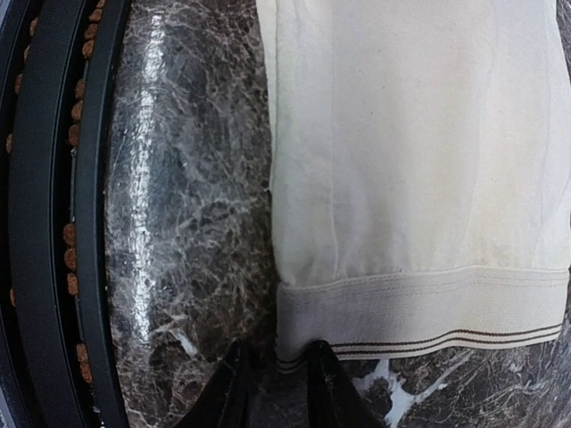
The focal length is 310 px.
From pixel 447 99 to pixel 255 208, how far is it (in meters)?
0.084

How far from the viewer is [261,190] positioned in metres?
0.094

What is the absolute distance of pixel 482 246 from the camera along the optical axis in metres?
0.107

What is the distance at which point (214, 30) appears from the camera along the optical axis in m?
0.089

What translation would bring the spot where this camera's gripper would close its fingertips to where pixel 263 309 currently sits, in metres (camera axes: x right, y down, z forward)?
(-0.005, -0.021, 0.002)

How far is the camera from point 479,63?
102mm

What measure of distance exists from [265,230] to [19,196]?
0.287ft

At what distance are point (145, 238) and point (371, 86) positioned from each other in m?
0.090

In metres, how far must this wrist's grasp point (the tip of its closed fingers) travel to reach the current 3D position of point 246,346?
0.013

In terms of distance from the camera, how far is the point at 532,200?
0.359 ft

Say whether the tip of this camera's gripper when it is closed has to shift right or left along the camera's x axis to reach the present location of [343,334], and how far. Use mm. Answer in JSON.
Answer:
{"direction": "right", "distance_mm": 22}

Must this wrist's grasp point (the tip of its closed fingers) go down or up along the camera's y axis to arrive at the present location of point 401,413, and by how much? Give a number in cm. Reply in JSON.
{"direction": "down", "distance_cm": 3.7}

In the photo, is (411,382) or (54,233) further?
(411,382)

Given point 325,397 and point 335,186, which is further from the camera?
point 335,186

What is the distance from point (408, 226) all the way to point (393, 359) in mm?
53

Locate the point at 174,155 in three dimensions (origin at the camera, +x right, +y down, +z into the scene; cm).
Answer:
(-3.1, -1.8, 8.9)

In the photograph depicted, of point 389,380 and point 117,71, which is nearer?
point 117,71

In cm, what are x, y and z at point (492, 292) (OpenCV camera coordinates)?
(9.7, 3.5, 11.1)

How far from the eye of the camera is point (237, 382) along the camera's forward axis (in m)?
0.081

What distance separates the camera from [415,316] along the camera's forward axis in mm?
103

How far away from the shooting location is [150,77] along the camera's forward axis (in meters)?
0.086

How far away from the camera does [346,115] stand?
96 millimetres

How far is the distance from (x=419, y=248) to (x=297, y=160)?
0.177 feet

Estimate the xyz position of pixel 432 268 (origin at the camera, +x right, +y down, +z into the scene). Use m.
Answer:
(0.058, 0.020, 0.103)
